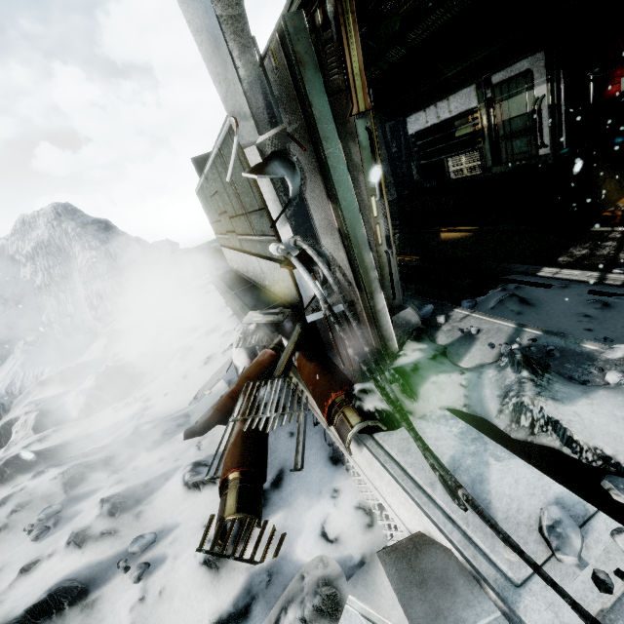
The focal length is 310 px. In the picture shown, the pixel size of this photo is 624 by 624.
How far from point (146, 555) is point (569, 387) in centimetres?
304

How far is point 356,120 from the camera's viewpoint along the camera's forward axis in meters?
2.17

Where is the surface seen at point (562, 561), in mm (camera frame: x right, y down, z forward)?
(1025, 1021, 1279)

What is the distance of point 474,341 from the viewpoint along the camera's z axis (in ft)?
9.07

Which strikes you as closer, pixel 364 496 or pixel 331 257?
pixel 364 496

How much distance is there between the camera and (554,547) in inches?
51.2

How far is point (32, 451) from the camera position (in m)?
3.91

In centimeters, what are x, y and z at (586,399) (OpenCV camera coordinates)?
(161, 51, 183)

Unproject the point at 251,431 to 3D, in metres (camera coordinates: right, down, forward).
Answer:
(-0.53, 1.03, 2.70)

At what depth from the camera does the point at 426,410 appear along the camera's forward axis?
2.23 metres

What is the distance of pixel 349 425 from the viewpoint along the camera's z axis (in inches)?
84.7

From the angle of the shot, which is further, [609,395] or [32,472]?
[32,472]

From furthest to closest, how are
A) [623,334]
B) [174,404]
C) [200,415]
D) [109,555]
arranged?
[174,404] > [200,415] > [623,334] > [109,555]

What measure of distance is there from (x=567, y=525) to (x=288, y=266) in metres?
1.94

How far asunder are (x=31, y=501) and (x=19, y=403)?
570cm

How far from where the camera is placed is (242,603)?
185 cm

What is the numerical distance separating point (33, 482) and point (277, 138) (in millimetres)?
3739

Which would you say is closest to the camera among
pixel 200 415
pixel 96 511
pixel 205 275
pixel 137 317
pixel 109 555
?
pixel 109 555

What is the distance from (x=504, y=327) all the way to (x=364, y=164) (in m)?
1.89

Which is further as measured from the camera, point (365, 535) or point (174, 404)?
point (174, 404)

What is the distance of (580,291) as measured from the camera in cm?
359

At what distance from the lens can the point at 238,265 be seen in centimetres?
876

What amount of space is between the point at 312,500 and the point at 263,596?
57 centimetres
